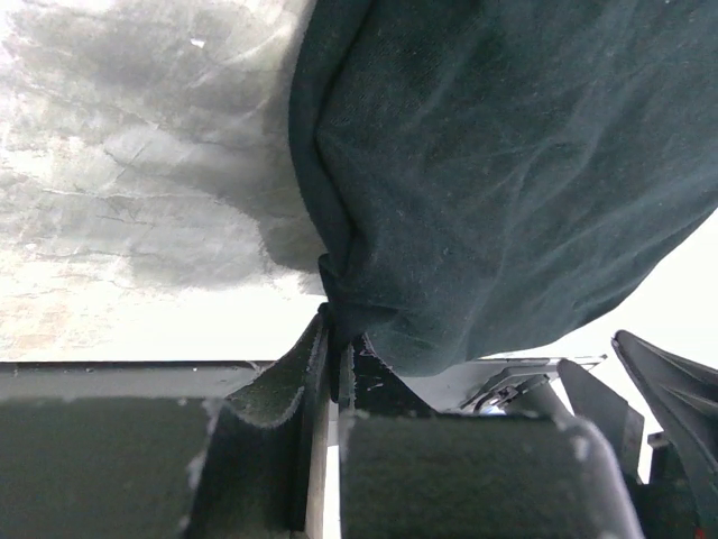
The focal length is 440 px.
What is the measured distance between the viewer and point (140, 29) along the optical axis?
8.3 centimetres

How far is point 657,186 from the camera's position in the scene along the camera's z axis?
201 millimetres

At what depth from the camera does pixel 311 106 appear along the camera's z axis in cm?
11.0

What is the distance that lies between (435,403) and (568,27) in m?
0.366

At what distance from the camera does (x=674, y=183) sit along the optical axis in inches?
8.15

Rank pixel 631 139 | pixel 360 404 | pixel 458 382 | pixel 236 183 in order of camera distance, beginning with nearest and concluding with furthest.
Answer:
pixel 360 404
pixel 236 183
pixel 631 139
pixel 458 382

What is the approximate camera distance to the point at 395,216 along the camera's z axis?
14.4 centimetres

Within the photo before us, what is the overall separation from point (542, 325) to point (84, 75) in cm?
26.6

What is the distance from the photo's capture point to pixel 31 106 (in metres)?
0.085

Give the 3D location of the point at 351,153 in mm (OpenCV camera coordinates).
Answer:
(-2, -33, 122)

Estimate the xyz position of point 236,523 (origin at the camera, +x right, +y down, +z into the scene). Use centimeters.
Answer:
(-1.2, 2.5, 4.3)

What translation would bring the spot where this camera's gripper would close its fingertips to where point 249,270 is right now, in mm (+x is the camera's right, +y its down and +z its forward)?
(-32, -18, 4)

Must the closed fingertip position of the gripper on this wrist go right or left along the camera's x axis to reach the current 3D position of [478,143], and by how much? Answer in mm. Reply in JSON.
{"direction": "right", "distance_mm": 45}

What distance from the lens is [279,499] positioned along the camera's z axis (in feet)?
0.193

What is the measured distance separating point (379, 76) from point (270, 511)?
97 mm

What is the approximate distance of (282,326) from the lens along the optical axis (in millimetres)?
192

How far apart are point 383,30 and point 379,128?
25mm

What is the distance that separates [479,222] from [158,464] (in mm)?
156

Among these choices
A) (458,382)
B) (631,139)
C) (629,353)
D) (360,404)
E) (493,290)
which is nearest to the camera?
(360,404)

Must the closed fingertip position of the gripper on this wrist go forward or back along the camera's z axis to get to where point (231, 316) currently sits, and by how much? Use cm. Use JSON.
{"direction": "forward", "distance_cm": 2.0}

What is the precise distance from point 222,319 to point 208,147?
7.9 cm

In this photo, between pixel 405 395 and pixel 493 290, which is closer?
pixel 405 395

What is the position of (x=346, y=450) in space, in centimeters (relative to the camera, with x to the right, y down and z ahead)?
(-0.1, 1.3, 3.2)

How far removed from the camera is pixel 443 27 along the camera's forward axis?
106 millimetres

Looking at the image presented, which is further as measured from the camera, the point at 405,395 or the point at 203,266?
the point at 203,266

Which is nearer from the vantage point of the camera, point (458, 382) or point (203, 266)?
point (203, 266)

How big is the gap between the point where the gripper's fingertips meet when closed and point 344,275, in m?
0.017
